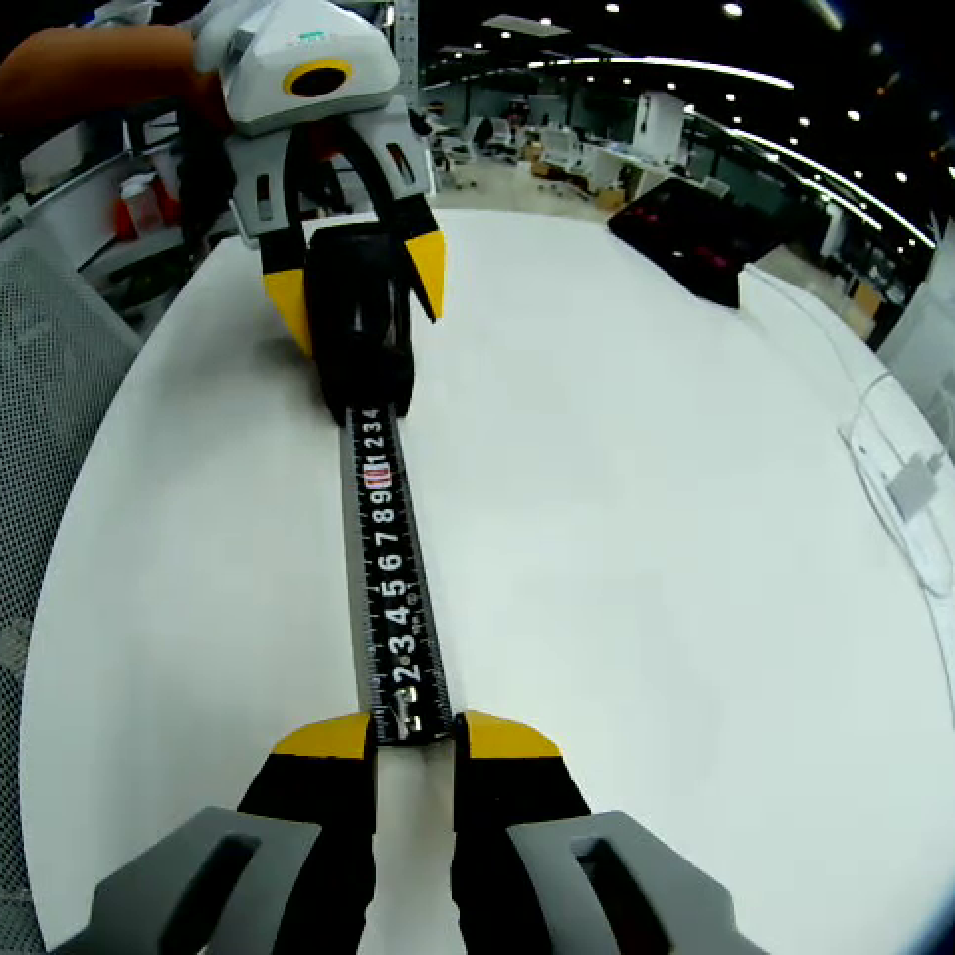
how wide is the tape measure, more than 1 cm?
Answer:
Yes
